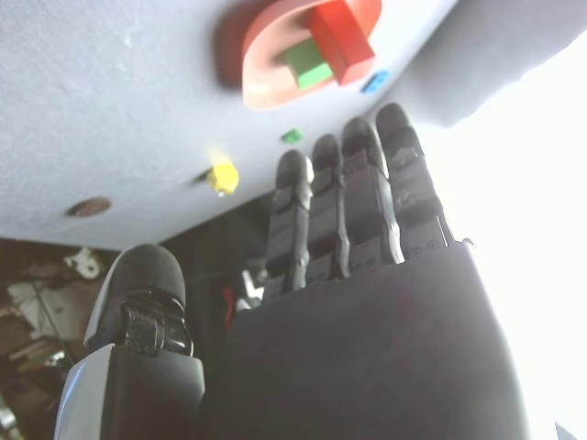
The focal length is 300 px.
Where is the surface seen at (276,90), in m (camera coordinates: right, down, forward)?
(-0.043, -0.164, 0.345)

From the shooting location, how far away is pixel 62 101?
0.220 metres

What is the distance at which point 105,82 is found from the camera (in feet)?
0.740

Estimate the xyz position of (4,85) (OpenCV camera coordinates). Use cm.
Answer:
(-19.5, -9.4, 18.3)

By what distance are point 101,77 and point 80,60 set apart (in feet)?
0.070

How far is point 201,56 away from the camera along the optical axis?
251 mm

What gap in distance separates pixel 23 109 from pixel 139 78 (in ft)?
0.270

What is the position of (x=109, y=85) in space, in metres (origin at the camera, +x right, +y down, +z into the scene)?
(-0.157, -0.115, 0.230)

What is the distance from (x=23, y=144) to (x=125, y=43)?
127 millimetres

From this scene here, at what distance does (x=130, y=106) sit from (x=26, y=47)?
0.319 ft

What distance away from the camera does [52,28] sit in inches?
6.59

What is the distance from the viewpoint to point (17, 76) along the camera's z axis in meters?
0.182

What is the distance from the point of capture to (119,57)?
21.1 centimetres

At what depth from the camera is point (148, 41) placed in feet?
0.692

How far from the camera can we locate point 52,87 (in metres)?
0.204

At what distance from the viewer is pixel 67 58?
7.47 inches

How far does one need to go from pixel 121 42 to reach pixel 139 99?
6.8 cm

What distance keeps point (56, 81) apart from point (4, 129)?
2.39 inches
